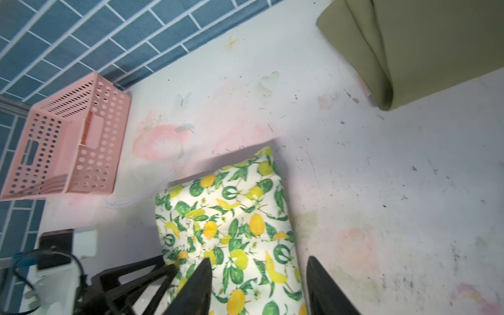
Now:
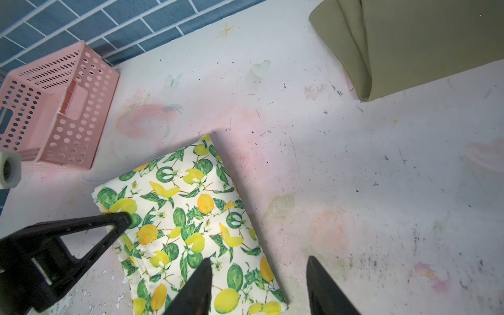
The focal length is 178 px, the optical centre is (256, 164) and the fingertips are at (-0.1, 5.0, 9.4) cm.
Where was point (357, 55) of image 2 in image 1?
[372, 59]
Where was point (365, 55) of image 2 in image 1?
[382, 59]
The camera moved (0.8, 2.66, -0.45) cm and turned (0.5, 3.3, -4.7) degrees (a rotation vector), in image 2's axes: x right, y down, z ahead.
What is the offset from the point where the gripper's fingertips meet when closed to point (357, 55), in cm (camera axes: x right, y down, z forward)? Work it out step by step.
Match in image 1: (372, 59)
Lens distortion: small
Corrected for the turn = (372, 59) rotated by (-0.5, -3.3, 4.7) degrees = (365, 74)
Shift in y = 74 - 55 = 19 px
Pixels from centre = 74 - 164 = -90 px
Depth = (focal length × move down - pixels from centre × move ahead) / shift = (178 × 2.66 - (-90) × (-0.45)) / 19 = (473.48 - 40.5) / 19 = 432.98 / 19 = 22.8 cm
Right of the camera ≈ 13.0 cm
Down from the camera ≈ -13.2 cm
From the fingertips = (right, down, depth) - fingertips = (13.0, -13.2, 22.8) - (-0.1, 5.0, 9.4) = (13.1, -18.2, 13.4) cm
Between the fingers? no
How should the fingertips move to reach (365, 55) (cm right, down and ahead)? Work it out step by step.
Match in image 1: (382, 59)
Lens distortion: small
Corrected for the turn = (382, 59) rotated by (-0.5, -3.3, 4.7) degrees = (374, 75)
Shift in y = 75 - 55 = 20 px
Pixels from centre = 75 - 164 = -89 px
Depth = (focal length × move down - pixels from centre × move ahead) / shift = (178 × 2.66 - (-89) × (-0.45)) / 20 = (473.48 - 40.05) / 20 = 433.43 / 20 = 21.7 cm
Right of the camera ≈ 13.4 cm
Down from the camera ≈ -12.5 cm
From the fingertips = (right, down, depth) - fingertips = (13.4, -12.5, 21.7) - (-0.1, 5.0, 9.4) = (13.5, -17.5, 12.3) cm
Between the fingers? no
